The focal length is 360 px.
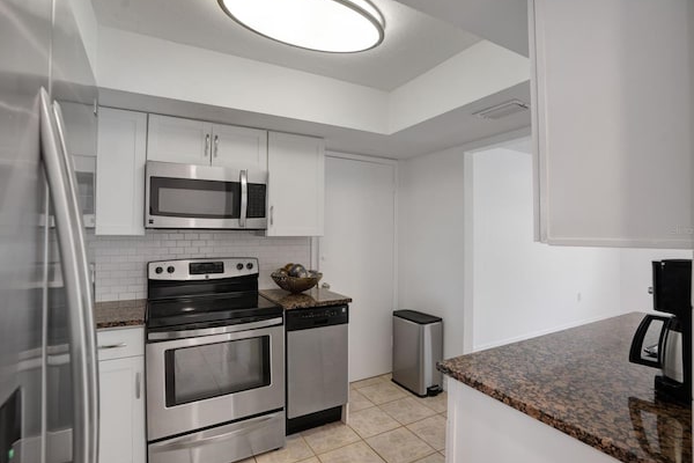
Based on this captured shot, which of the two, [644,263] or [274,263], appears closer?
[274,263]

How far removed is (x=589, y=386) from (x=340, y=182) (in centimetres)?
264

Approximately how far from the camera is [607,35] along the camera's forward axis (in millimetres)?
918

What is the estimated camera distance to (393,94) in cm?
279

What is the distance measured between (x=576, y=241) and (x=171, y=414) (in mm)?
2208

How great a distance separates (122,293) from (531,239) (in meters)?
4.02

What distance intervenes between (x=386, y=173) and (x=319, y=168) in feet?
3.47

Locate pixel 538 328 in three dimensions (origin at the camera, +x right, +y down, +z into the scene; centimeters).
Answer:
(227, 114, 430)

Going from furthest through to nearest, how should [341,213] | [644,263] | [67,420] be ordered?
[644,263], [341,213], [67,420]

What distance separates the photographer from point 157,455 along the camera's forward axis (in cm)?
204

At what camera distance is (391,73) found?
2.47 meters

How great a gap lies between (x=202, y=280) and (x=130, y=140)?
1064 mm

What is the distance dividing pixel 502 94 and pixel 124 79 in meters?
2.13

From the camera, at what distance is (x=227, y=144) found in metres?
2.57

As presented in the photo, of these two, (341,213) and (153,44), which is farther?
(341,213)

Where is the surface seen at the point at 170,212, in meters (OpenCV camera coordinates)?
(-1.14, -0.12, 2.31)

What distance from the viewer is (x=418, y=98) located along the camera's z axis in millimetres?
2550

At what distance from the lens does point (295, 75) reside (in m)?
2.45

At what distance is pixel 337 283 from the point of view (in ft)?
11.4

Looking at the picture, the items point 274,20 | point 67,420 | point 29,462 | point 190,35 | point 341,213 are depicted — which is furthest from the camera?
point 341,213

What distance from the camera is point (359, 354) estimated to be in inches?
140

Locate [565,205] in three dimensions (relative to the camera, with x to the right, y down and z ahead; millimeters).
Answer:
(605, -73, 1007)
